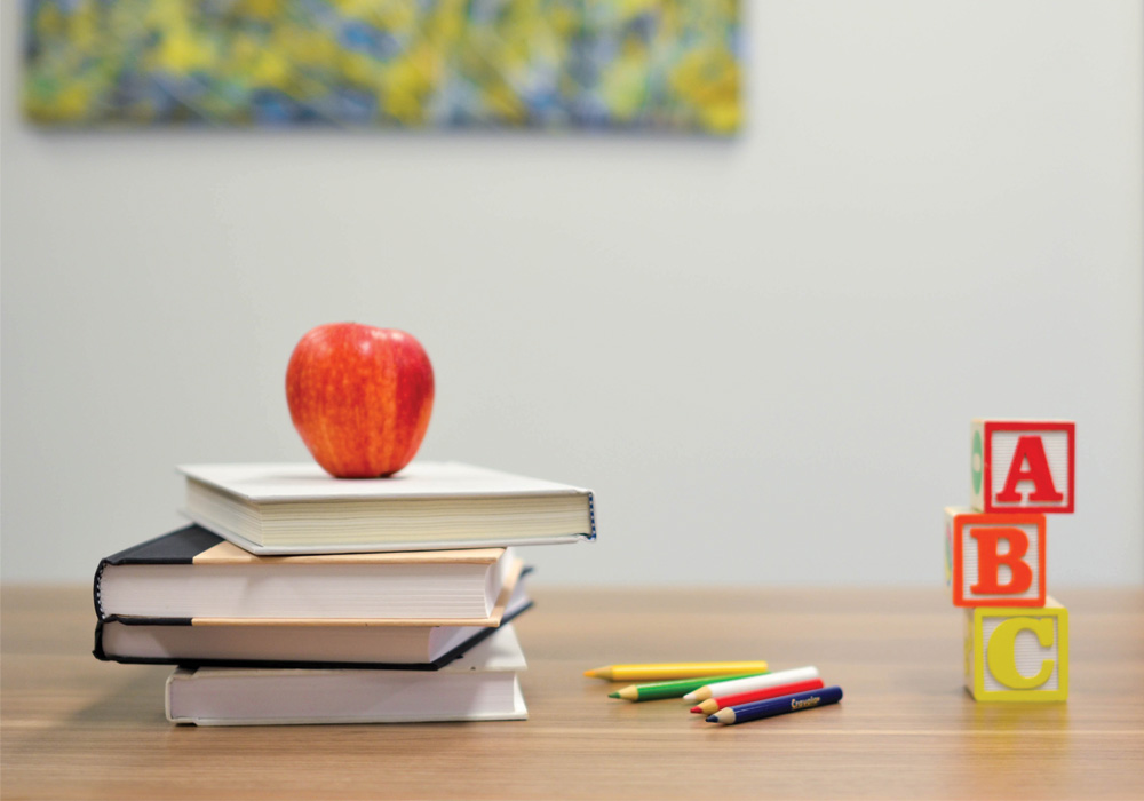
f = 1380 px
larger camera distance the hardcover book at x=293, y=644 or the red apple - The red apple.
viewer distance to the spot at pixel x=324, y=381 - 74.9 centimeters.
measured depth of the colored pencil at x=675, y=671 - 70.4 centimeters.
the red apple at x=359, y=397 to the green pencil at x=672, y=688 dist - 22.8 centimeters.
